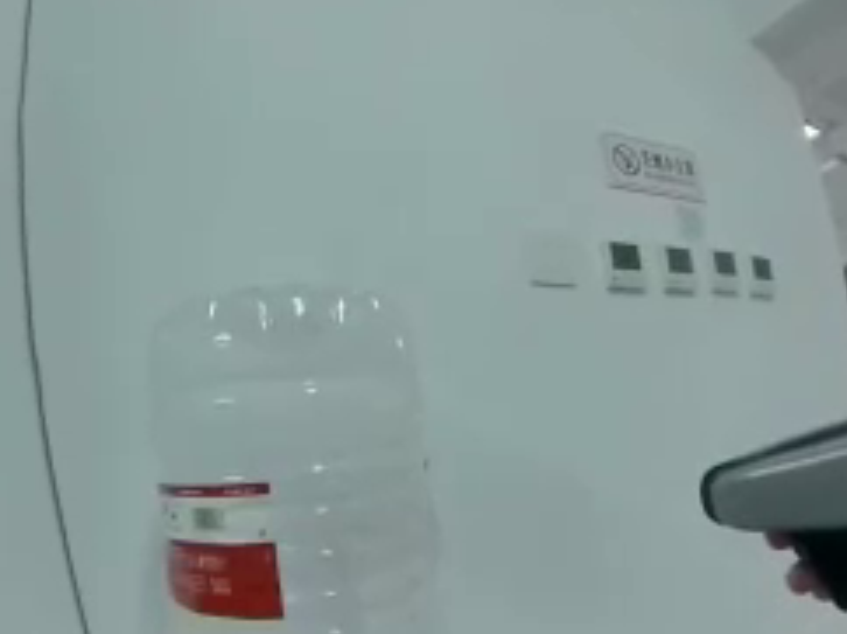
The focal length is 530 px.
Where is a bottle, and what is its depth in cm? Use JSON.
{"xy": [299, 523], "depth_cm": 36.7}
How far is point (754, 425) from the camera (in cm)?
93.0
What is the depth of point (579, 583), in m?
0.80
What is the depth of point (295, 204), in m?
0.72
